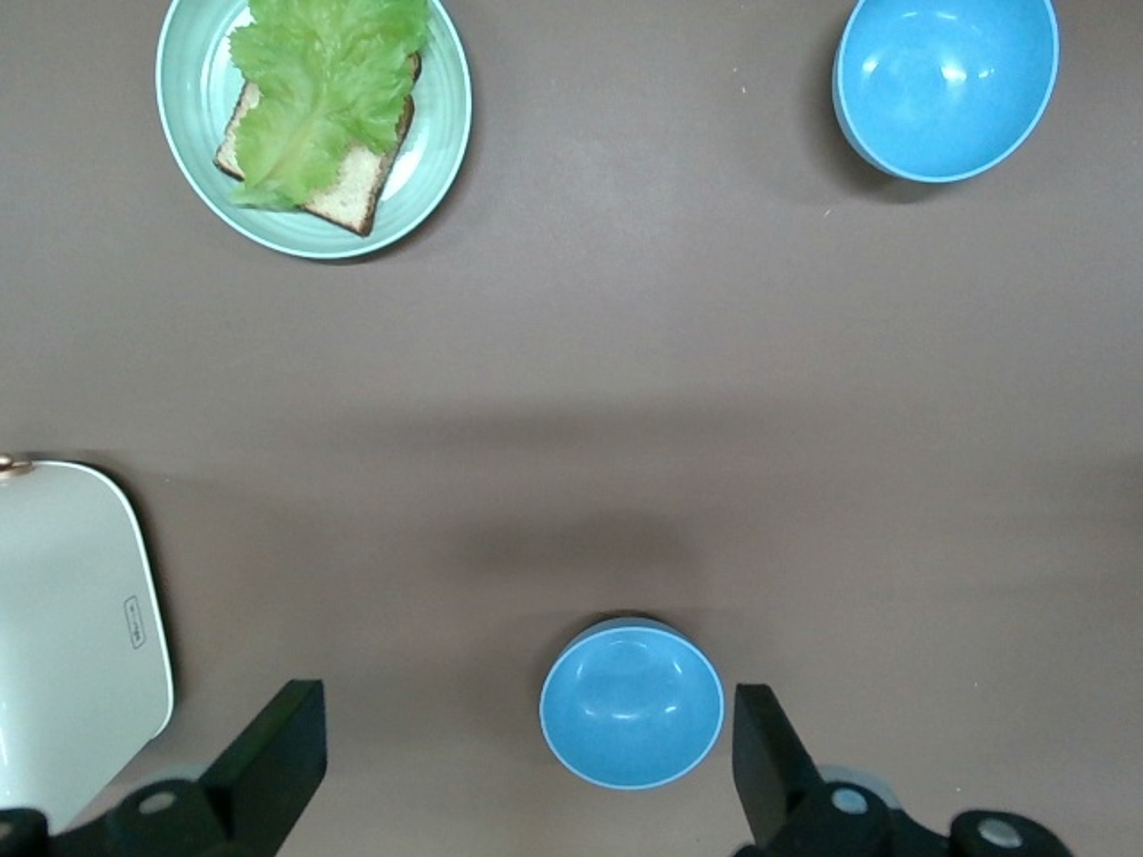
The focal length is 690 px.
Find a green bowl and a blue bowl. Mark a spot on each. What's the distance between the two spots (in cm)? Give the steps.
Green bowl: at (197, 75), depth ≈ 44.4 cm
Blue bowl: at (633, 704), depth ≈ 54.9 cm
Difference in the image plane ≈ 53.3 cm
Depth difference = 54.9 - 44.4 = 10.5 cm
Distance = sqrt(difference in the image plane^2 + depth difference^2) = sqrt(53.3^2 + 10.5^2) = 54.3 cm
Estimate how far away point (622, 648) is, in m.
0.543
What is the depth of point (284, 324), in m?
0.492
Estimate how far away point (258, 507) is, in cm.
52.3
